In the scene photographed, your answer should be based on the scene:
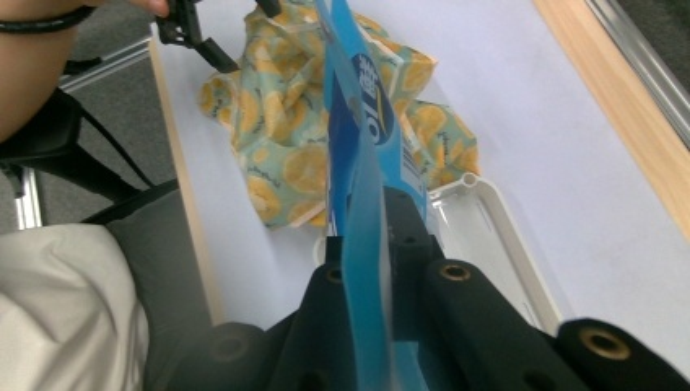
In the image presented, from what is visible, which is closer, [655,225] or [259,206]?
[259,206]

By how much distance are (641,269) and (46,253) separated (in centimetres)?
73.7

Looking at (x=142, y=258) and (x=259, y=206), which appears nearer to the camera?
(x=259, y=206)

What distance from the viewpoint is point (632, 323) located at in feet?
1.171

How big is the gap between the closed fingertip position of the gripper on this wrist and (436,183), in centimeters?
28.5

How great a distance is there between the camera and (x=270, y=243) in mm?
424

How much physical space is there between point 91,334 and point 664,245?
0.669 metres

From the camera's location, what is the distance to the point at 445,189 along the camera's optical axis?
37.8 cm

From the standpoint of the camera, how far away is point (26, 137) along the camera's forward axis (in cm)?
45.7

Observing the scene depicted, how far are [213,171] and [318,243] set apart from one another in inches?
7.19

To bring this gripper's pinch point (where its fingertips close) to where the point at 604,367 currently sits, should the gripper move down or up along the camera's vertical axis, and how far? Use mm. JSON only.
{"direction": "down", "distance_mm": 18}

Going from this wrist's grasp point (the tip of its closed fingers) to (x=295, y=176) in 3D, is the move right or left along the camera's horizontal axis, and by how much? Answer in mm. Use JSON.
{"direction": "left", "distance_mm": 53}

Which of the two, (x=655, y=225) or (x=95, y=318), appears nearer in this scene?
(x=655, y=225)

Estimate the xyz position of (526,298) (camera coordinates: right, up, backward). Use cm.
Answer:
(19.3, -11.0, -37.3)

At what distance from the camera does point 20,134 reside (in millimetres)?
458

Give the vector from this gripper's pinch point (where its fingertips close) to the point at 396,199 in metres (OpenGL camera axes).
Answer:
(0.007, 0.005, 0.004)

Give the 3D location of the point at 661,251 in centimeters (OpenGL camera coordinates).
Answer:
(33.3, -6.0, -36.9)

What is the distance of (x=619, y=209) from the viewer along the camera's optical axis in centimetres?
38.5

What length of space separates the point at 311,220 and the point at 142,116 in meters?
1.222

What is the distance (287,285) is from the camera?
41.0 cm

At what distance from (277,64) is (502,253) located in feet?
1.064

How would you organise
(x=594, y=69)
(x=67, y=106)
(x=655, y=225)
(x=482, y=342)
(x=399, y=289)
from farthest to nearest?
1. (x=67, y=106)
2. (x=594, y=69)
3. (x=655, y=225)
4. (x=399, y=289)
5. (x=482, y=342)

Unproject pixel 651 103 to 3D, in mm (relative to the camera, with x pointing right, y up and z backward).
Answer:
(361, 107, -412)

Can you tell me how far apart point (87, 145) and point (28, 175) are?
24.3 centimetres

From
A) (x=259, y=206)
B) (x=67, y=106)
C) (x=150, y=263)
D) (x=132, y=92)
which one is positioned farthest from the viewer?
(x=132, y=92)

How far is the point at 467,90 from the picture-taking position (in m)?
0.440

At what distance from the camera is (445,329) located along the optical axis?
6.3 centimetres
